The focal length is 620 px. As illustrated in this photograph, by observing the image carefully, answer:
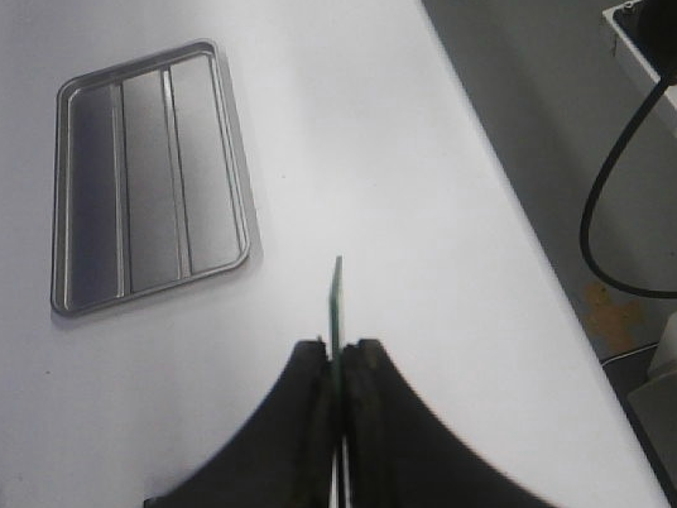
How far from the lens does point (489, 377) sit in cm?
36.2

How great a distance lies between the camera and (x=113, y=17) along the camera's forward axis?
1.957 feet

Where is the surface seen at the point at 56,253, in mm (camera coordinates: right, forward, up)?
(-207, 456, 1)

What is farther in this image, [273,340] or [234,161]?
[234,161]

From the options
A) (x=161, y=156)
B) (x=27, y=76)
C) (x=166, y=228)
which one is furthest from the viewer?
(x=27, y=76)

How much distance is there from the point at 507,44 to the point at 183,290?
4.225 feet

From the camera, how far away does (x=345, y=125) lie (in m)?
0.475

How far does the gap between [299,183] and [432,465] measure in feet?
1.282

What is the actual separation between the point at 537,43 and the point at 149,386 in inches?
53.35

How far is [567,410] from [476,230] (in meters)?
0.125

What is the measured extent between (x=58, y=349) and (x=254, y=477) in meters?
0.401

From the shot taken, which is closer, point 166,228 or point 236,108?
point 166,228

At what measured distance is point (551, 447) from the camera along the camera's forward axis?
0.338 m

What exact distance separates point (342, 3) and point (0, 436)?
42.7 cm

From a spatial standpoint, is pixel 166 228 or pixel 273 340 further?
pixel 166 228

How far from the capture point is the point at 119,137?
1.682ft

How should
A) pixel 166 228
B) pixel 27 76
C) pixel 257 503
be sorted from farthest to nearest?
pixel 27 76
pixel 166 228
pixel 257 503

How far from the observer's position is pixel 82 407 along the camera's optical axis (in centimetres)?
40.3

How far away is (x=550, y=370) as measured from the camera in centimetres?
35.7

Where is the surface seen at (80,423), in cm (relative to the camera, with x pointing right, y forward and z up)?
(-16.4, 39.8, -10.8)

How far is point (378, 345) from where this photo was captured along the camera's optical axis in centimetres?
12.0

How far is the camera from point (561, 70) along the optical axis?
1421mm

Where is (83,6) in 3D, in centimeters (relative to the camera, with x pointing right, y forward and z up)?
(-25.2, 61.3, 24.5)
